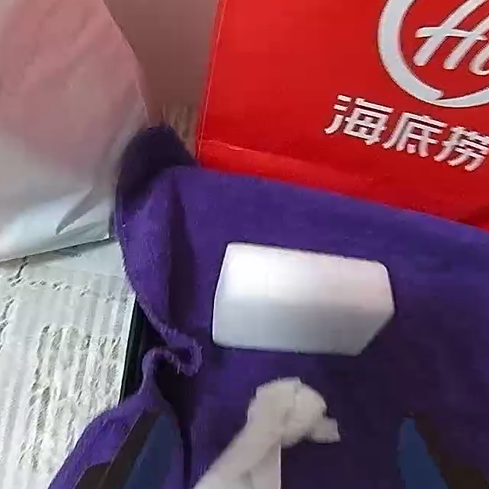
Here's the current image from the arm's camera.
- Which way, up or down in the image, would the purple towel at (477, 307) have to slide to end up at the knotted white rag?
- Down.
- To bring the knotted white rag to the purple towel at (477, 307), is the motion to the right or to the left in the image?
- Right.
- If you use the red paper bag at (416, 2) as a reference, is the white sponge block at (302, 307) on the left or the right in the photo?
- Left.
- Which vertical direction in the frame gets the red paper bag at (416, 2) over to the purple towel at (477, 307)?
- Down.
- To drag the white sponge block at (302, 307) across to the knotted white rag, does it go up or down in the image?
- Down.
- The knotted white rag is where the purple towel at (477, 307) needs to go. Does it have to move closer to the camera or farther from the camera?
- Closer.
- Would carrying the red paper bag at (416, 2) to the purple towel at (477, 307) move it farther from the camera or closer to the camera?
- Farther.
